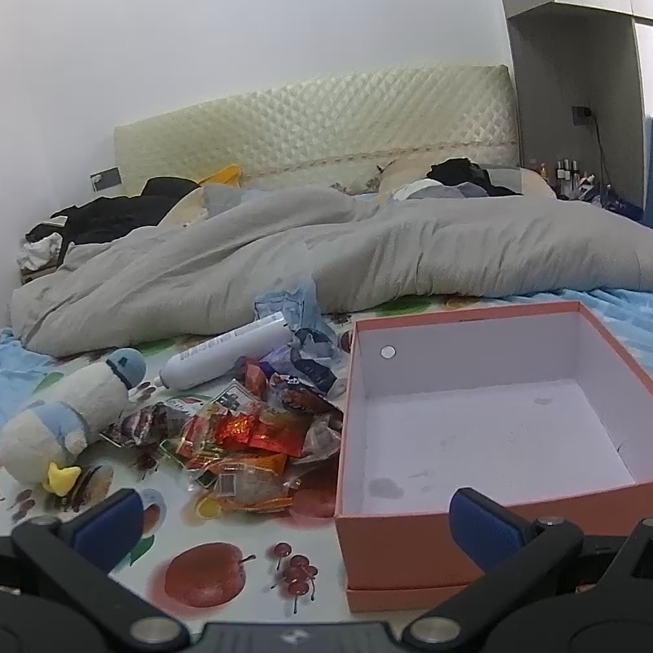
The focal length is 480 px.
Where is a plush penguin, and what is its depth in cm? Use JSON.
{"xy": [44, 441], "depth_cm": 54.8}
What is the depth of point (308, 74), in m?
1.784
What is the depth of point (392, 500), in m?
0.480
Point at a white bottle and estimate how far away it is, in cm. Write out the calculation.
Pixel: (209, 359)
Endpoints: (158, 382), (289, 326)
Span in the image = √((289 − 158)² + (382 − 326)²) = 142 px
Physical span ≈ 22.5 cm
Distance from the camera = focal length × physical span / span in the image = 480 × 22.5 / 142 = 76.1 cm
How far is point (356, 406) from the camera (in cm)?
50.8
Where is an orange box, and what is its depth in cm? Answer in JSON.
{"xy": [527, 406], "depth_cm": 56.3}
